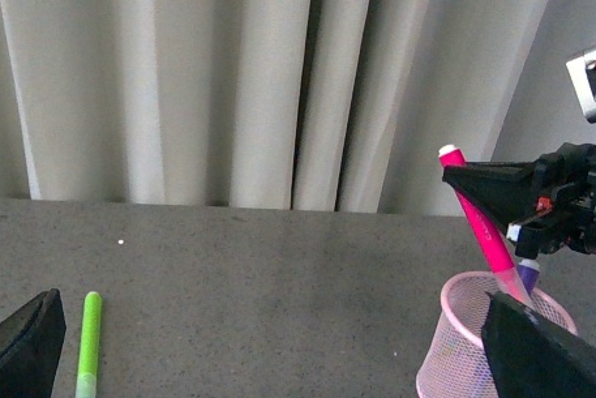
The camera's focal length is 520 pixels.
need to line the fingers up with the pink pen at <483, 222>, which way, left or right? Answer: The answer is right.
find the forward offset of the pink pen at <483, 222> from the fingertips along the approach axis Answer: Something like 8.2 in.
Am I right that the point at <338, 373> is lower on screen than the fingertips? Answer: Yes.
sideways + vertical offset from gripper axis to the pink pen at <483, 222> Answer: It's 6.4 in to the right and 4.3 in down.
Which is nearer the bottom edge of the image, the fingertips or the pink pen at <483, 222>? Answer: The fingertips are nearer the bottom of the image than the pink pen at <483, 222>.
